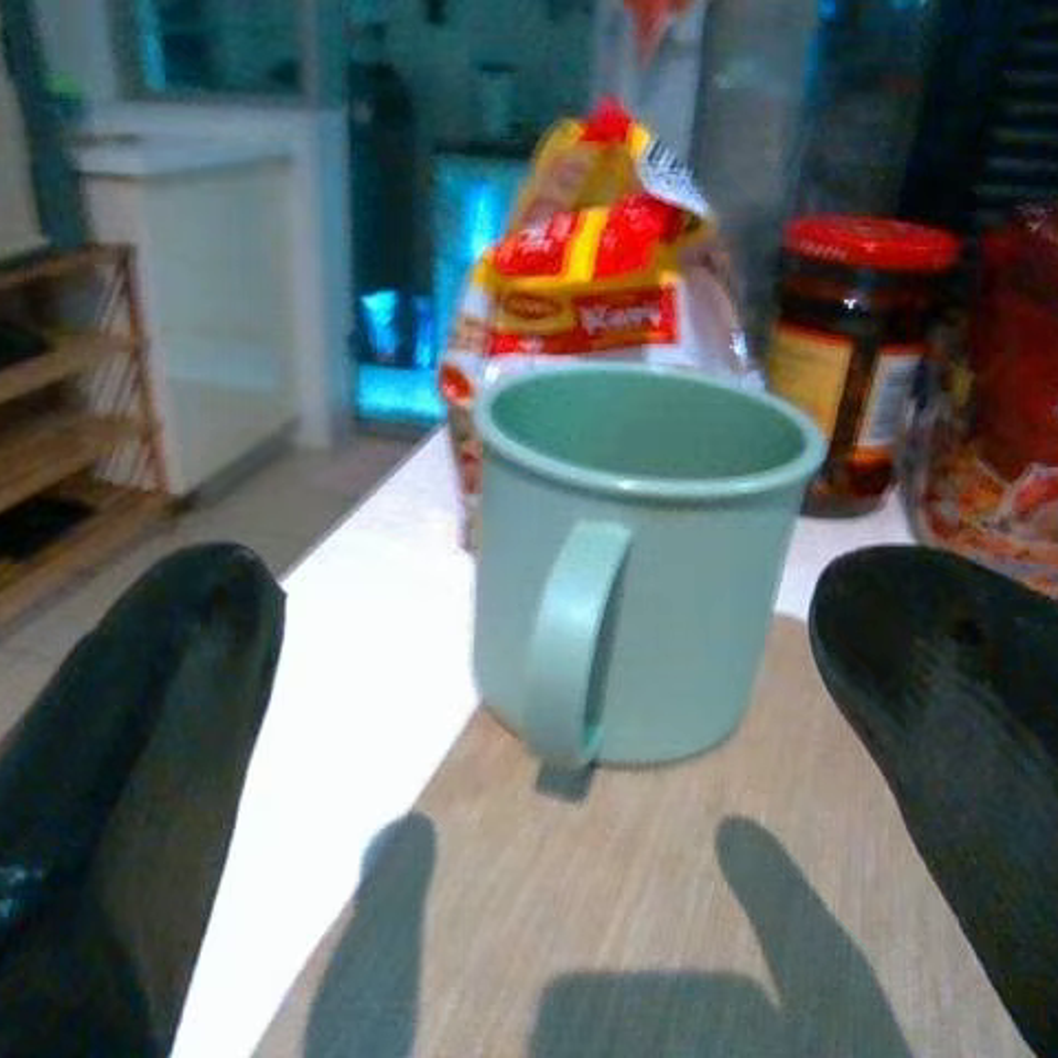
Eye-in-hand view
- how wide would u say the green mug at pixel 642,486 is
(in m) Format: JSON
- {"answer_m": 0.071}
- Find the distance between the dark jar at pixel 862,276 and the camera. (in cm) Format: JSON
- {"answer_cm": 30.7}
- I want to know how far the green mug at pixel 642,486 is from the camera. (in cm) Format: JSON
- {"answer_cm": 18.3}
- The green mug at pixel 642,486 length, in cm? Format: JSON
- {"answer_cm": 10.5}
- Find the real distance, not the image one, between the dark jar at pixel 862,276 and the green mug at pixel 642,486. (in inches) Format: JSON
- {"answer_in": 6.9}
